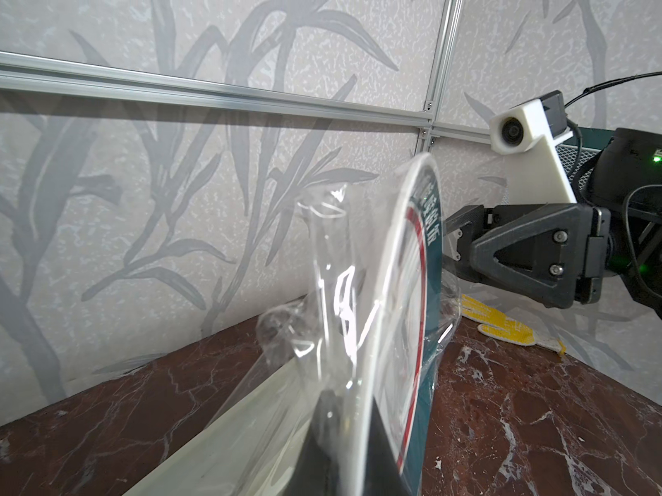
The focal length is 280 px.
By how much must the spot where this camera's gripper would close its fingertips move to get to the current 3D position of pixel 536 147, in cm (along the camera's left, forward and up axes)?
(-15.2, 10.7, 12.2)

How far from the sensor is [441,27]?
2.158ft

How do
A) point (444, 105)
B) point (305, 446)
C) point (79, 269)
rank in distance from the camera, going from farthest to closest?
point (444, 105) > point (79, 269) > point (305, 446)

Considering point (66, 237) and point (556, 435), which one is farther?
point (556, 435)

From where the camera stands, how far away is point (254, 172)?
1.655 feet

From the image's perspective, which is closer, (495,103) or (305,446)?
(305,446)

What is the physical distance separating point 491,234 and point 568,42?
24.35 inches

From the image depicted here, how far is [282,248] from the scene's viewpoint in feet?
1.984

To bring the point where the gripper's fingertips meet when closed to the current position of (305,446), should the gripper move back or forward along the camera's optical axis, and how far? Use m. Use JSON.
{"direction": "back", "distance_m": 0.025}

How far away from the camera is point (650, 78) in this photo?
44.3 cm

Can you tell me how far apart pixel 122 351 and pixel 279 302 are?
0.284m

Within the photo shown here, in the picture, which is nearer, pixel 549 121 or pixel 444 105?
pixel 549 121

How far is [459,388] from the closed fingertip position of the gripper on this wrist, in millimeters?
469

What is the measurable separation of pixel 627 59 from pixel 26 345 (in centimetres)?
102.0

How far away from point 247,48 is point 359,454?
0.500 m

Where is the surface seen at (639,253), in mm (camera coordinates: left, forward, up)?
(-253, 211, -4)

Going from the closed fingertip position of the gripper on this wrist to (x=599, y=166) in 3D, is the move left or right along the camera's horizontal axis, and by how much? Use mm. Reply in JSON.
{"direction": "right", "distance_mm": 221}

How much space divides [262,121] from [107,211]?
0.837 ft

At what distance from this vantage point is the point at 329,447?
69 mm

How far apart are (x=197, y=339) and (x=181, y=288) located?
4.35 inches

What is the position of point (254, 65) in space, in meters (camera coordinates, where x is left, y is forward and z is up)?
(0.116, 0.436, 0.265)

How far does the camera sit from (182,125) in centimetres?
40.7

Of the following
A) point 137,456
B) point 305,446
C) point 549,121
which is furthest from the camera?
point 137,456

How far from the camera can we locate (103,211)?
15.26 inches

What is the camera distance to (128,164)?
0.385 metres

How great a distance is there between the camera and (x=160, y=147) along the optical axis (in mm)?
401

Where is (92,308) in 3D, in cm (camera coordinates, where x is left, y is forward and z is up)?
(33.7, 41.9, -8.1)
